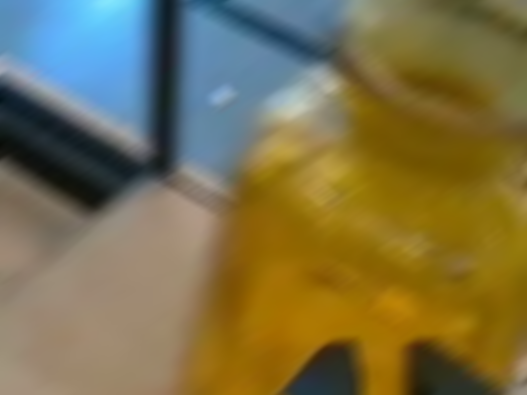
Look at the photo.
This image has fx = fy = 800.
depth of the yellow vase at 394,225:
12.1 centimetres
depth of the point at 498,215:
12.3 centimetres
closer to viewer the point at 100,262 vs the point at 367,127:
The point at 367,127
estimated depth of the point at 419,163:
12.3 centimetres
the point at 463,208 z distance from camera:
12.3 centimetres
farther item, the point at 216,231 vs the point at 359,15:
The point at 216,231
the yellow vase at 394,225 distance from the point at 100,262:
11.6 centimetres
